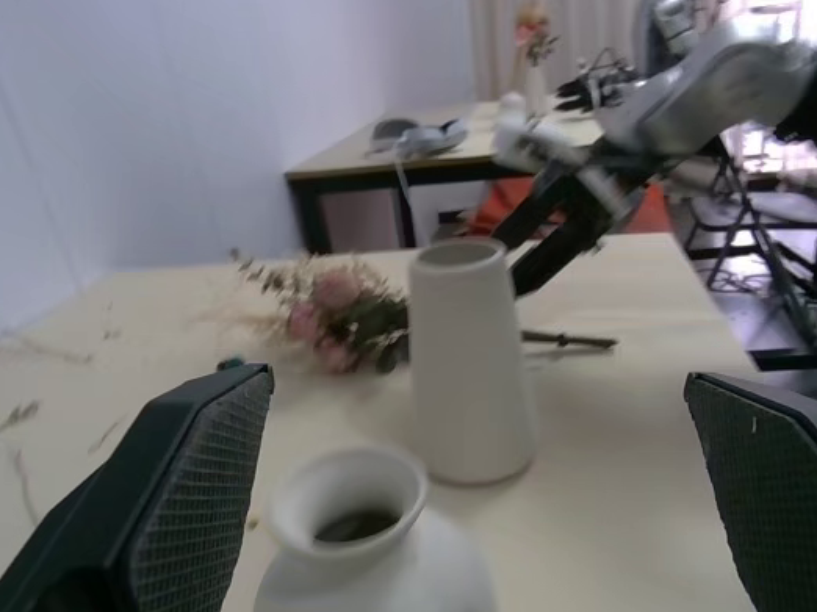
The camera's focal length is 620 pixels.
The tall vase at x=475, y=409 measures 0.065 m across.
The physical length of the tall vase at x=475, y=409 comes to roughly 0.148 m.
In camera coordinates, the tall vase at x=475, y=409 has a depth of 0.362 m.
